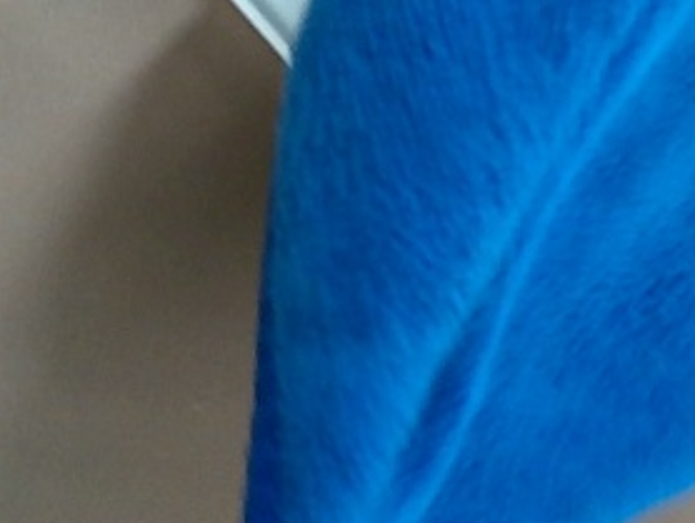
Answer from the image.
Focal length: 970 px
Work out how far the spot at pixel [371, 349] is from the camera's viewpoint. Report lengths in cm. 12.6 centimeters
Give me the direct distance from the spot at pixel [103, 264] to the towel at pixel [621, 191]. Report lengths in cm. 14.0 centimeters
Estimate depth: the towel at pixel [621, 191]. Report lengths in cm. 16.4 centimeters
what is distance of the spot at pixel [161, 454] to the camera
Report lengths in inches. 10.3 inches
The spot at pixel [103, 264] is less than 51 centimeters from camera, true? yep
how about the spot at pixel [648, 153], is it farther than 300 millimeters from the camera nope
